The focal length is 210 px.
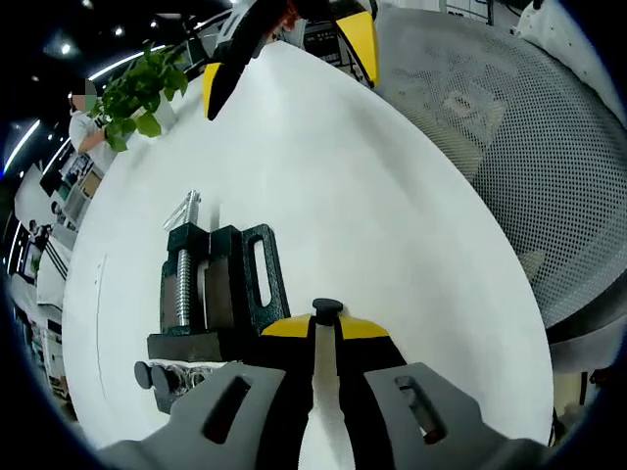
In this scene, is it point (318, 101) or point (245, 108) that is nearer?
point (318, 101)

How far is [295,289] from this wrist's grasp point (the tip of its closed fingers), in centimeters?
3.9

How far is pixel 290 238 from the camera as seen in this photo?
16.7cm

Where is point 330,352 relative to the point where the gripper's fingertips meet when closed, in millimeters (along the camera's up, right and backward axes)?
(-23, 2, -1)

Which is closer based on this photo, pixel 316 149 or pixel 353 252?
pixel 353 252

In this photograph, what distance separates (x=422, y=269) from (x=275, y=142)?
0.220m

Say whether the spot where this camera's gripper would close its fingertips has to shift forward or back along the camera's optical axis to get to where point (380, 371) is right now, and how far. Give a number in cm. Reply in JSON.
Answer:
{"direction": "back", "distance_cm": 6.0}

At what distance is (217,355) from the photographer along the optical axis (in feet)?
0.279

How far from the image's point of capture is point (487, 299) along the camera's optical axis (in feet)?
0.351

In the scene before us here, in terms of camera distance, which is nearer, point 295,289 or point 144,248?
point 295,289

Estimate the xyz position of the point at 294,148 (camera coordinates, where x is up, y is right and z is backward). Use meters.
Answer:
(0.093, -0.032, -0.228)

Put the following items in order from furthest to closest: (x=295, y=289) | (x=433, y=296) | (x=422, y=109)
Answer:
1. (x=422, y=109)
2. (x=295, y=289)
3. (x=433, y=296)

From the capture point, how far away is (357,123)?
0.230 metres

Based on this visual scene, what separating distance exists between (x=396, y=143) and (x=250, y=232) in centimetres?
17.2

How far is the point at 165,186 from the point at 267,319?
0.300m

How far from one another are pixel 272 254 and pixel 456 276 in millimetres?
139

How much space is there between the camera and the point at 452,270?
0.411 ft

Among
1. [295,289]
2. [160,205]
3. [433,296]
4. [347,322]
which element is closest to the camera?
[347,322]

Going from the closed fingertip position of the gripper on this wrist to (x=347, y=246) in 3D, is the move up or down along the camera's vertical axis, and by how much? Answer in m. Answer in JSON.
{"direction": "up", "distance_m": 0.045}

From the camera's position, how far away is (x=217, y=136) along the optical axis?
30.5 cm

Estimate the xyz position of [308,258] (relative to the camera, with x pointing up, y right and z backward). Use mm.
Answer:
(-24, -10, -155)

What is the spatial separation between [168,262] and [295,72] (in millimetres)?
493

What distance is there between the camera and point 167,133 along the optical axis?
445 mm

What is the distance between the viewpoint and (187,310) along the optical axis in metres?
0.114

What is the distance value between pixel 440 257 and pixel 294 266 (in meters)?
0.110

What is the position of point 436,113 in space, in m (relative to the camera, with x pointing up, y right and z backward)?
(0.138, 0.138, -0.193)

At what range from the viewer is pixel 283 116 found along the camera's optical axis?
28.0 cm
